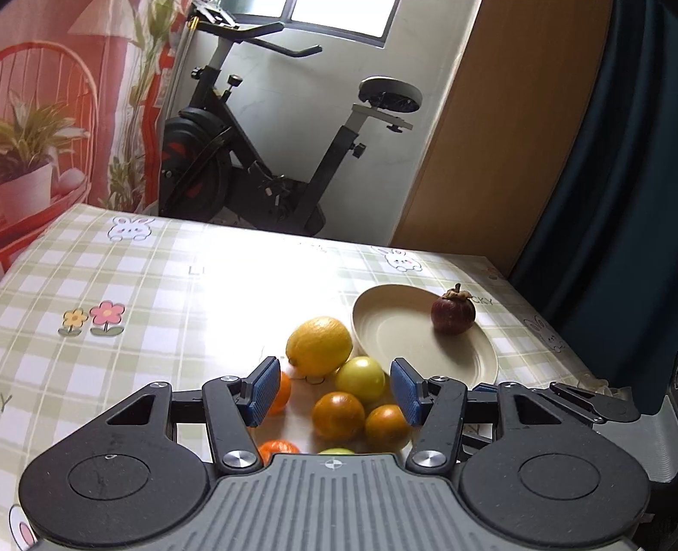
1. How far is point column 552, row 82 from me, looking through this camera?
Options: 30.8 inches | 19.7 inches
19.7 inches
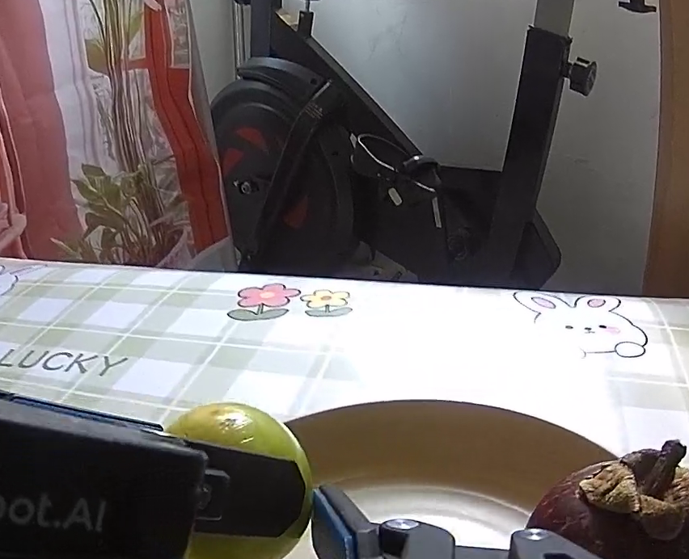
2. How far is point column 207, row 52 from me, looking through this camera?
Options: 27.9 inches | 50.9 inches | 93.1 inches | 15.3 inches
50.9 inches
